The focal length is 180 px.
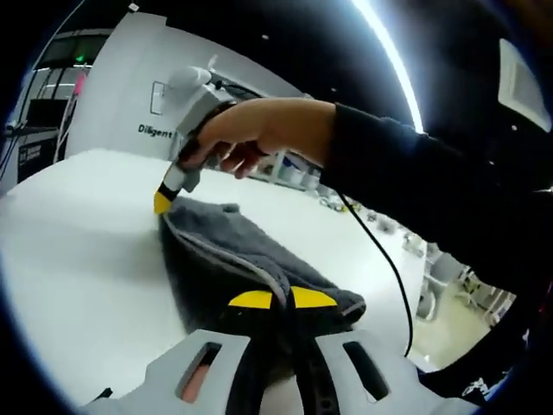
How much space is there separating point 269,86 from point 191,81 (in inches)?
130.26

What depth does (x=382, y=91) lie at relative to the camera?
235.9 cm

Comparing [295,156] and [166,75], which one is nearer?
[166,75]

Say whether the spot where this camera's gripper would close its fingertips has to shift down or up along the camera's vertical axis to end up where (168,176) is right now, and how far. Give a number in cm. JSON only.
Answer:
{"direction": "up", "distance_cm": 8.6}

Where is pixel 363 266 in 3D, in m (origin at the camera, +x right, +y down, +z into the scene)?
(0.192, 0.136, 0.377)

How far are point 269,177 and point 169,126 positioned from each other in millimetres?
1674

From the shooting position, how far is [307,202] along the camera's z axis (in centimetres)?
107.1

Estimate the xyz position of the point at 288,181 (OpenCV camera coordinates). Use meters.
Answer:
(0.156, -0.470, 3.300)

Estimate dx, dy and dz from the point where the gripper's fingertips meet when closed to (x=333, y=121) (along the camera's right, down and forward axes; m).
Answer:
(0.051, -0.126, 0.021)

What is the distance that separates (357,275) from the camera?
0.323m

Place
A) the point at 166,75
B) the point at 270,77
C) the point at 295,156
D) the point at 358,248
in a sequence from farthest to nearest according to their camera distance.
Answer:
1. the point at 295,156
2. the point at 270,77
3. the point at 166,75
4. the point at 358,248

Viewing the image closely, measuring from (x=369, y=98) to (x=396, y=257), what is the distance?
3.376 m

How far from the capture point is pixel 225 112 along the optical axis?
16.1cm

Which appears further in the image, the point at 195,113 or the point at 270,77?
the point at 270,77

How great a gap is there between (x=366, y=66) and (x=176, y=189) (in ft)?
9.987

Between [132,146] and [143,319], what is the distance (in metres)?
2.656

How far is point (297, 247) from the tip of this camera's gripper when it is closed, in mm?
252

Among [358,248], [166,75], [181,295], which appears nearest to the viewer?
[181,295]

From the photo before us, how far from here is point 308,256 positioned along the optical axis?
0.346m

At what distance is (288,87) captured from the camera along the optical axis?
3.032 metres

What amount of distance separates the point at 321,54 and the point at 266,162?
2.122 metres

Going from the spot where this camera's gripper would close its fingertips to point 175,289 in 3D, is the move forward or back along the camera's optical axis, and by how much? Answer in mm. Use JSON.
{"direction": "forward", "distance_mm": 25}

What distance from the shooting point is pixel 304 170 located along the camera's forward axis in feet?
13.505

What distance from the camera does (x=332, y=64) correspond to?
2.159 m

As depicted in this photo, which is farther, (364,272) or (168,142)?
(168,142)

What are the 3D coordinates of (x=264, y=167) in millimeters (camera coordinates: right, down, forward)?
(-266, -726, 3299)

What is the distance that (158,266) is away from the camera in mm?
167
